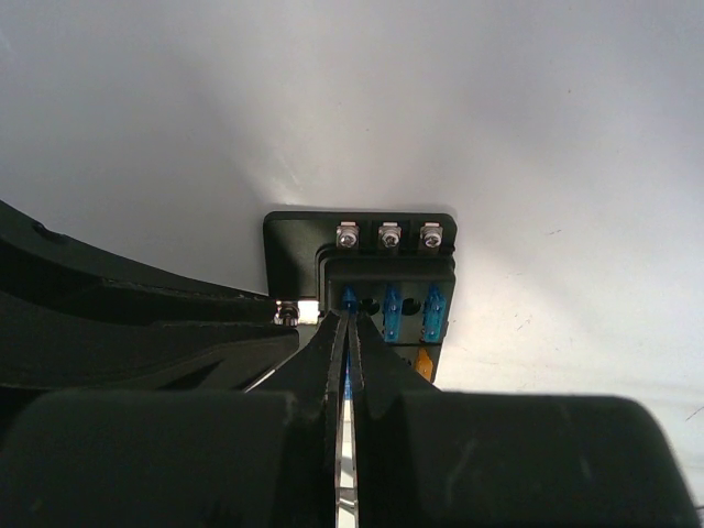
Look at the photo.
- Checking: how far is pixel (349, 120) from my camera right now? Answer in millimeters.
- 132 mm
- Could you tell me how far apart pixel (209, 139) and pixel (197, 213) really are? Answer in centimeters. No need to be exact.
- 3 cm
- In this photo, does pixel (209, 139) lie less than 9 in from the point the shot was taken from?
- yep
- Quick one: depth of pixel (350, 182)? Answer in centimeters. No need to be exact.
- 14 cm
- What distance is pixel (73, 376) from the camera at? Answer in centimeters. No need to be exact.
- 8 cm
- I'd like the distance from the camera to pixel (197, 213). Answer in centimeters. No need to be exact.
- 15 cm
